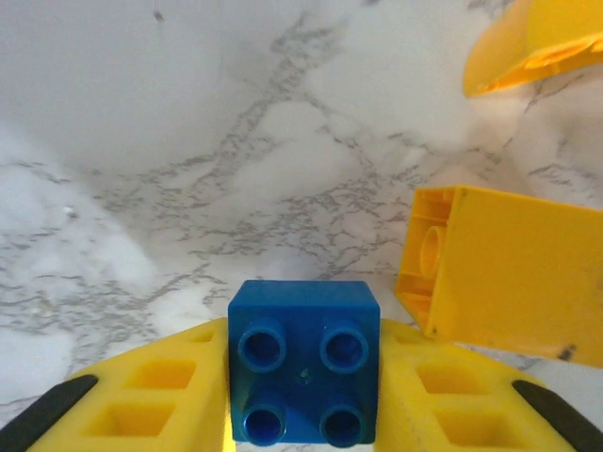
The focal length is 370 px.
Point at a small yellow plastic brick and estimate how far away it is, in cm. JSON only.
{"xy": [501, 270], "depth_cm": 7.3}
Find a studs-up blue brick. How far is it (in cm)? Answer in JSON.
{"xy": [304, 336], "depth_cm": 7.9}
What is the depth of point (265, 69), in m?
0.102
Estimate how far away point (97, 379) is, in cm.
6.4
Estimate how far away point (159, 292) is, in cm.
10.8
